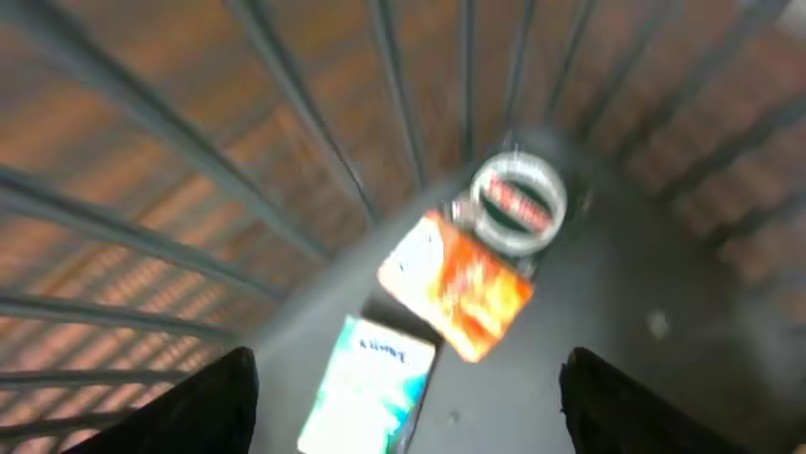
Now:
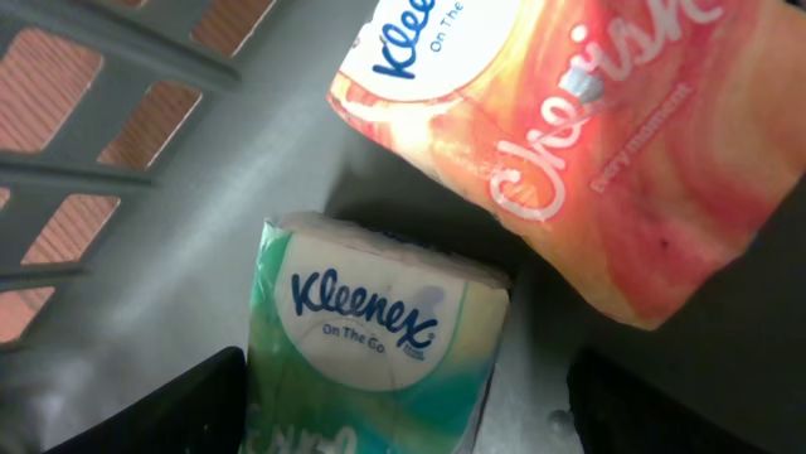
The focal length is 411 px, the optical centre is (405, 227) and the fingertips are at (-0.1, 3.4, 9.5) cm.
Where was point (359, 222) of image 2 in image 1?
[379, 320]
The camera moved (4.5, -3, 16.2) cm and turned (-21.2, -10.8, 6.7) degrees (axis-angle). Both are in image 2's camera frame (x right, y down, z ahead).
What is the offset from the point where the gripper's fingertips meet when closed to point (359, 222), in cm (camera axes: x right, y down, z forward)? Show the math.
In image 1: (379, 320)
Lens distortion: small
Corrected for the turn = (379, 320) rotated by (21.2, 10.8, -6.7) degrees = (459, 164)
Parallax in x = 459 - 359 = 100 px
Pixels from centre = 459 - 405 = 54 px
Depth = (focal length × move right - pixels from centre × move ahead) / parallax = (411 × 4.5 - 54 × 16.2) / 100 = (1849.5 - 874.8) / 100 = 974.7 / 100 = 9.7 cm
Right of the camera = (x - centre x) × depth / focal length = (359 - 405) × 9.7 / 411 = -1.1 cm
Down from the camera = (y - centre y) × depth / focal length = (222 - 227) × 9.7 / 411 = -0.1 cm
Offset = (right, down, depth) - fingertips = (-1.1, -0.1, 9.7) - (-0.1, 3.4, 9.5) = (-1.0, -3.5, 0.2) cm
Between the fingers? no
